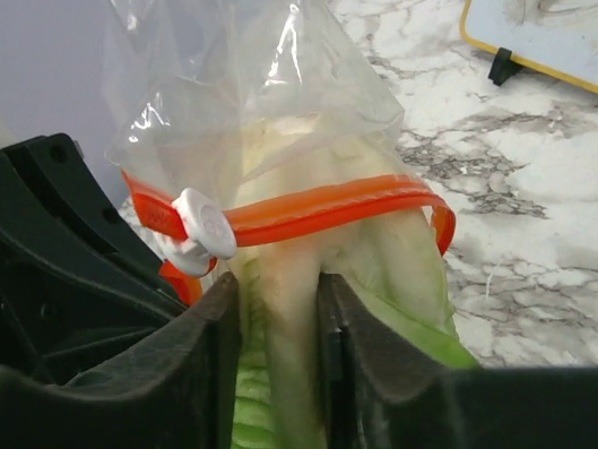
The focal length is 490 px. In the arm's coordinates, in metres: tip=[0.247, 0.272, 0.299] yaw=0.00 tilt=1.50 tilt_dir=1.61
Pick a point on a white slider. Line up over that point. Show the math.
White slider: pixel (209, 243)
Where the gripper would land: (281, 282)
Gap right in the image ≈ 0.000 m
Gap up in the image ≈ -0.006 m (measured parallel to the ground, though from here the point appears above the landing spot)
Image right, in the arm's axes = (cos(yaw), sin(yaw)) = (cos(0.00), sin(0.00)) = (1.000, 0.000)
Image up, in the arm's axes = (-sin(yaw), cos(yaw)) = (0.000, 1.000)
Move = gap right × image right + gap up × image up = 0.000 × (1.000, 0.000) + (-0.006) × (0.000, 1.000) = (0.000, -0.006) m
Target = tip + move = (0.247, 0.272) + (0.000, -0.006) = (0.247, 0.266) m
Length of the move = √(0.000² + (-0.006)²) = 0.006 m
Lined up to begin with (within 0.02 m)? 0.006 < 0.02, so yes
